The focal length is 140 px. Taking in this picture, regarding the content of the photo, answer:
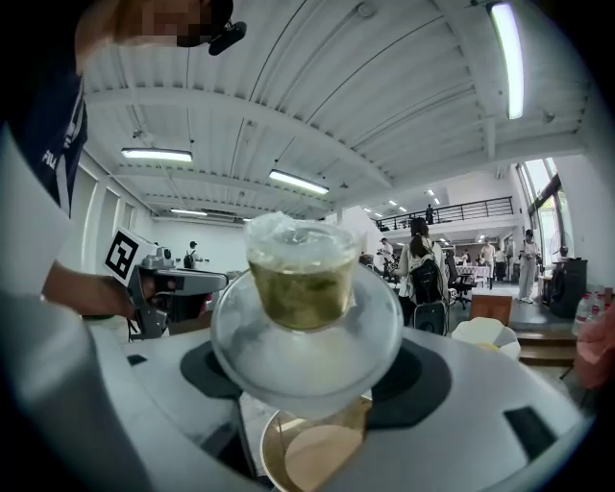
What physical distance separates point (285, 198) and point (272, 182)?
2.006ft

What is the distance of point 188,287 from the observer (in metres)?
0.154

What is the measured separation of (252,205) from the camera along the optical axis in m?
4.549

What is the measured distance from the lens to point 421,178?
2194 millimetres

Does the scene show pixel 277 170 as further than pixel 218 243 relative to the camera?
No

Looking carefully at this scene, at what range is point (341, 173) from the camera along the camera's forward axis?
272.6cm

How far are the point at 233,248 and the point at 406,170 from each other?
5871mm

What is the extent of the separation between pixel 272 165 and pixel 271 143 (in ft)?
1.964

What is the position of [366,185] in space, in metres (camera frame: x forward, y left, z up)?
(3.138, -1.298, 1.471)

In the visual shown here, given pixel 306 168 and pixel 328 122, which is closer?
pixel 328 122

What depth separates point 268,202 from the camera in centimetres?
432.7

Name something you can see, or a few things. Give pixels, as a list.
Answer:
- basin (312, 457)
- container (302, 285)

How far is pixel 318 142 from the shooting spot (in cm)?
172.1

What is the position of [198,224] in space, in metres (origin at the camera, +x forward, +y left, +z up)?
(4.667, 4.302, 0.914)

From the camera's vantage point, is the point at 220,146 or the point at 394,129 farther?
the point at 220,146

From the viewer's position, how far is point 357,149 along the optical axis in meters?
1.983

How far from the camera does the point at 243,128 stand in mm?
1536

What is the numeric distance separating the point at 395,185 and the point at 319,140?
6.255 ft
